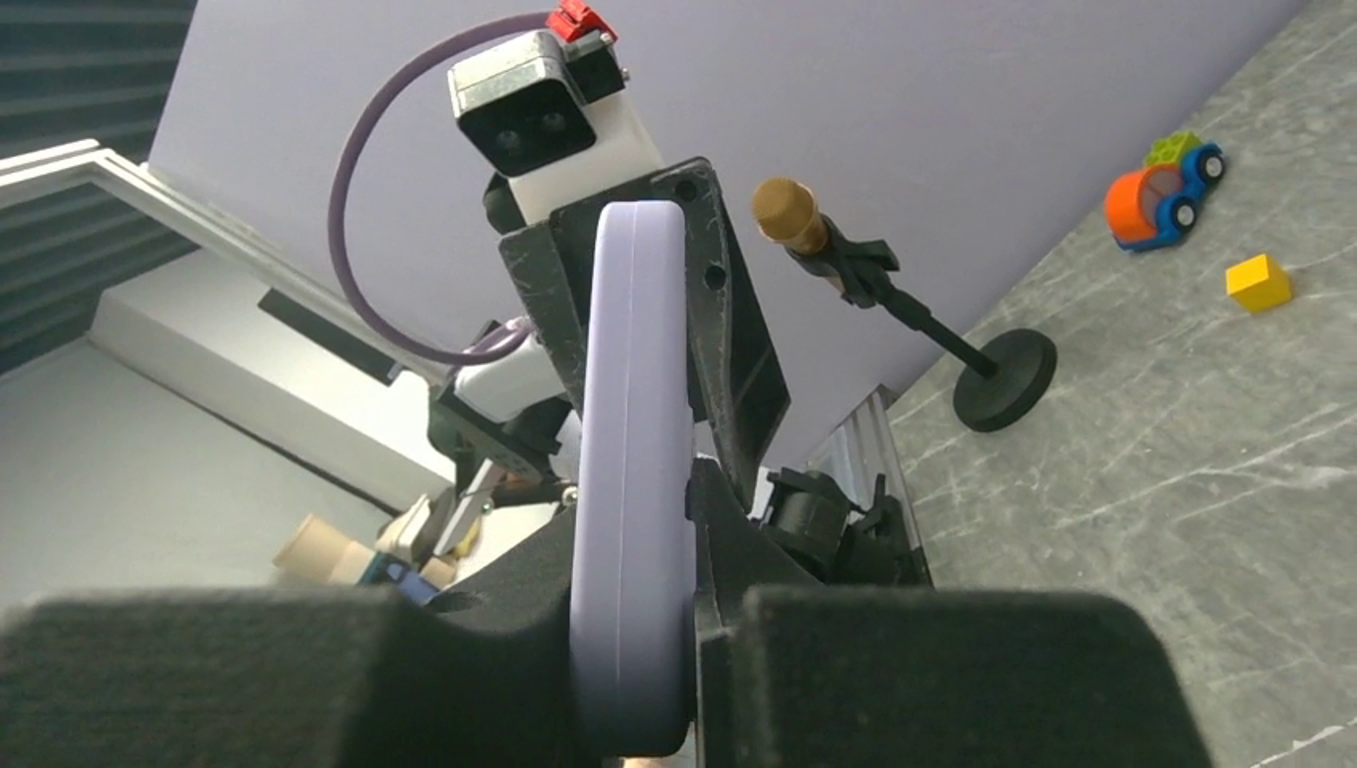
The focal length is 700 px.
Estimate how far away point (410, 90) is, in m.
0.737
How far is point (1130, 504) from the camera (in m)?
0.470
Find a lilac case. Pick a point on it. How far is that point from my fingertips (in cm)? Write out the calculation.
Where the fingertips would meet: at (664, 468), depth ≈ 14.9 cm
Lilac case: at (634, 576), depth ≈ 7.4 cm
Forward = object depth - fingertip depth = 7.4 - 14.9 = -7.5 cm
Right of the fingertips ≈ 0.0 cm
Down from the fingertips ≈ 0.2 cm
Straight-line distance = sqrt(forward^2 + right^2 + down^2) = sqrt((-7.5)^2 + 0.0^2 + 0.2^2) = 7.5 cm
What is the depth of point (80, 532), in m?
2.463
